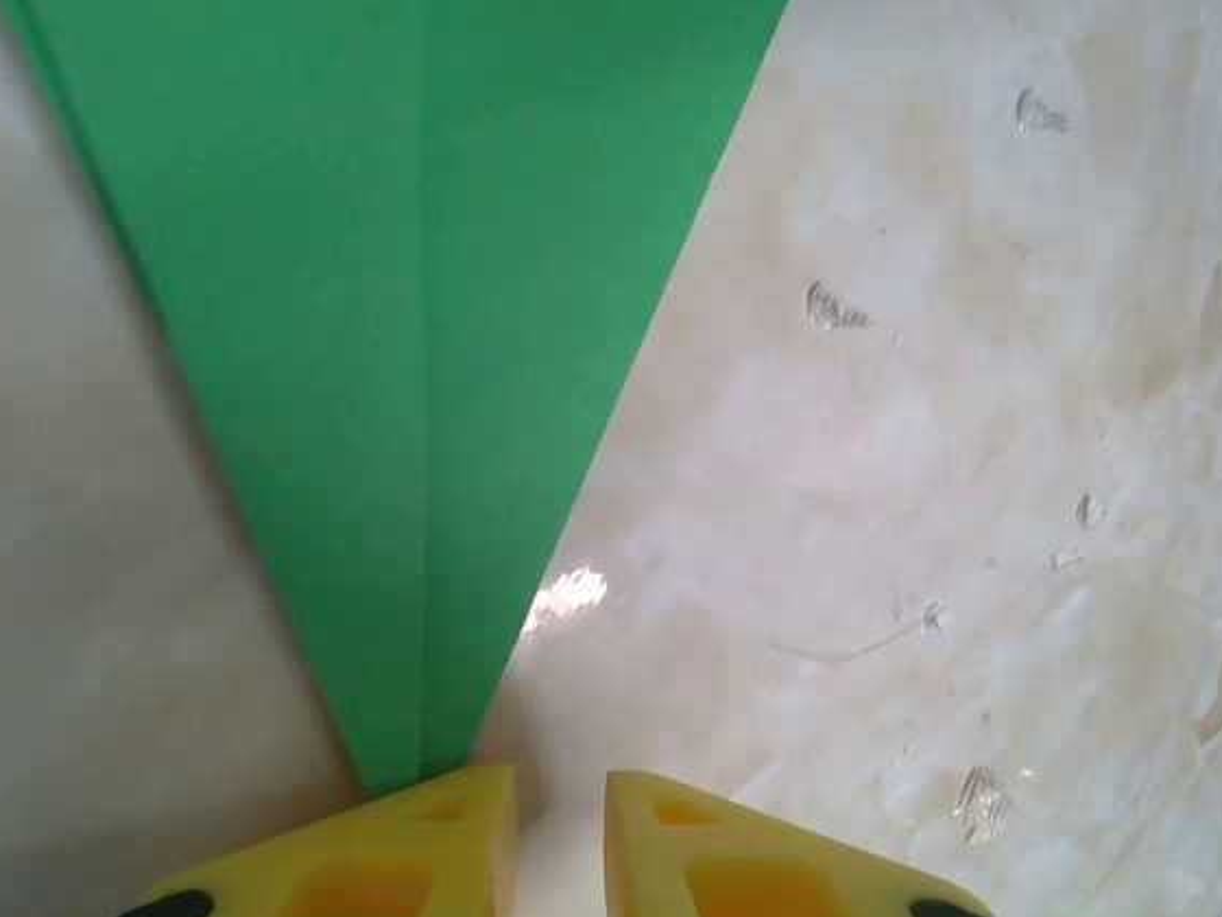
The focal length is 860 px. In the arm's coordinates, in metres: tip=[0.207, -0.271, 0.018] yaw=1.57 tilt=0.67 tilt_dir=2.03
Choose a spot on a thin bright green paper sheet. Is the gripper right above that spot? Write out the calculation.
Thin bright green paper sheet: at (400, 191)
Going straight down, the gripper lands at: (534, 785)
Offset right in the picture ≈ -0.016 m
Offset up in the picture ≈ 0.064 m
Picture right, in the arm's axes = (cos(yaw), sin(yaw)) = (cos(1.57), sin(1.57)) = (0.001, 1.000)
Picture up, in the arm's axes = (-sin(yaw), cos(yaw)) = (-1.000, 0.001)
Move = offset right · picture right + offset up · picture up = -0.016 · (0.001, 1.000) + 0.064 · (-1.000, 0.001) = (-0.064, -0.016) m
Goal = tip + move = (0.207, -0.271) + (-0.064, -0.016) = (0.143, -0.287) m
Distance to move = √((-0.064)² + (-0.016)²) = 0.066 m
Lined up (within 0.02 m)? 0.066 ≥ 0.02, so no
